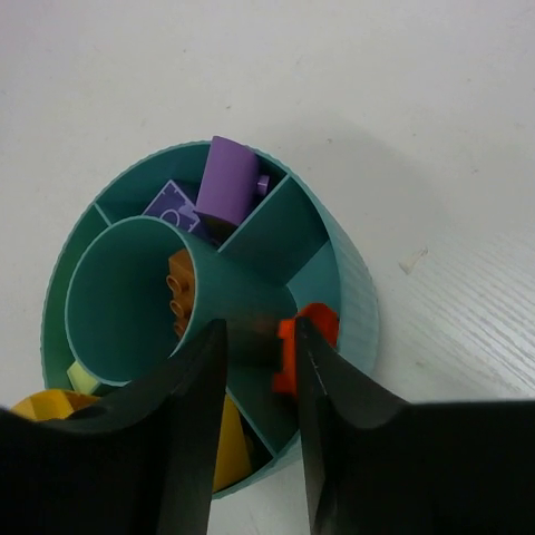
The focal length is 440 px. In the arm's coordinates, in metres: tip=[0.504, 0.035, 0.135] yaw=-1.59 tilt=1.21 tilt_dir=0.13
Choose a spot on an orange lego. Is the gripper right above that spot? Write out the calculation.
Orange lego: pixel (322, 317)
Going straight down, the gripper lands at: (339, 358)
Gap right in the image: about 0.009 m (measured parallel to the ground, though from here the point appears left of the landing spot)
Gap up in the image: about 0.010 m
Image right, in the arm's axes = (cos(yaw), sin(yaw)) = (cos(-1.59), sin(-1.59)) = (-0.019, -1.000)
Image up, in the arm's axes = (-sin(yaw), cos(yaw)) = (1.000, -0.019)
Move = gap right * image right + gap up * image up = 0.009 * (-0.019, -1.000) + 0.010 * (1.000, -0.019) = (0.010, -0.009) m
New position = tip + move = (0.504, 0.035) + (0.010, -0.009) = (0.514, 0.026) m
Length of the move = sqrt(0.010^2 + (-0.009)^2) = 0.013 m
Lined up (within 0.02 m)? 0.013 < 0.02, so yes
